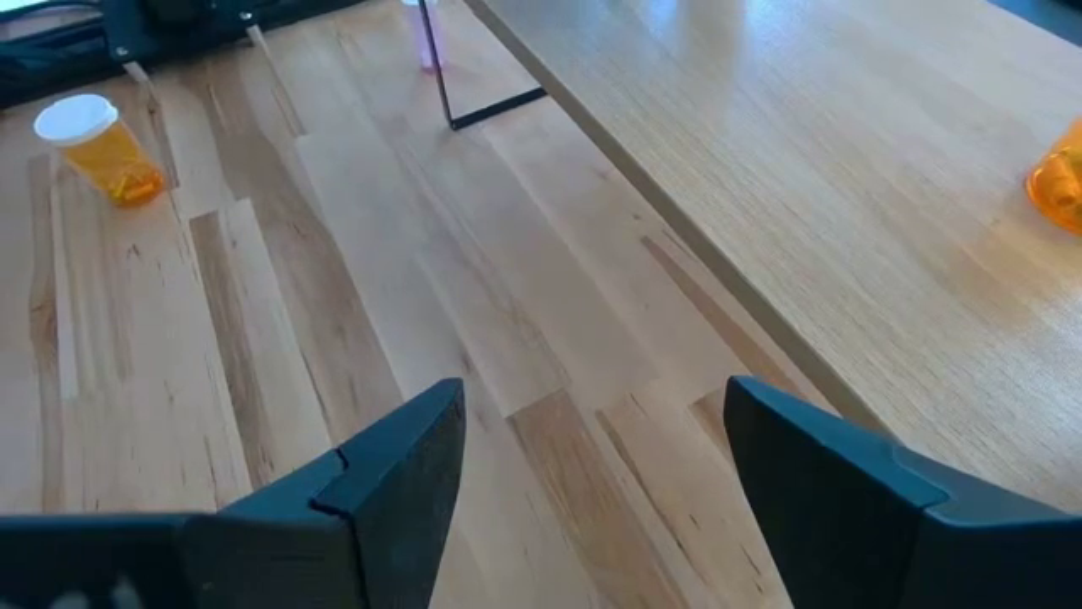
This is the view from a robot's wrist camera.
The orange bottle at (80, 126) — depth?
Approximately 13.9 inches.
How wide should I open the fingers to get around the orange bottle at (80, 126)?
Something like 1.8 inches.
